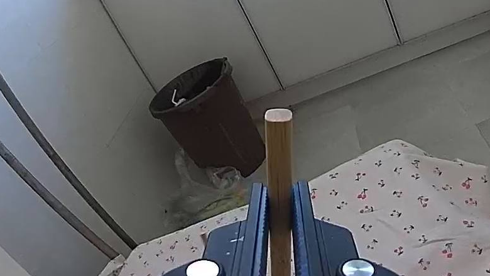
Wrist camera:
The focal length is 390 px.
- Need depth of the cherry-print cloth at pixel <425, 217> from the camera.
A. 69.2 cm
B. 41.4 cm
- B.
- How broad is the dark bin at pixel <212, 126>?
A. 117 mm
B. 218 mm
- B.
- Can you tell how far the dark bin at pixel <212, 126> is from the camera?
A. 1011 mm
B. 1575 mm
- A.
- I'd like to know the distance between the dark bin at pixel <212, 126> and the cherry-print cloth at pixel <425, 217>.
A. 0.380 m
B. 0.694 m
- B.
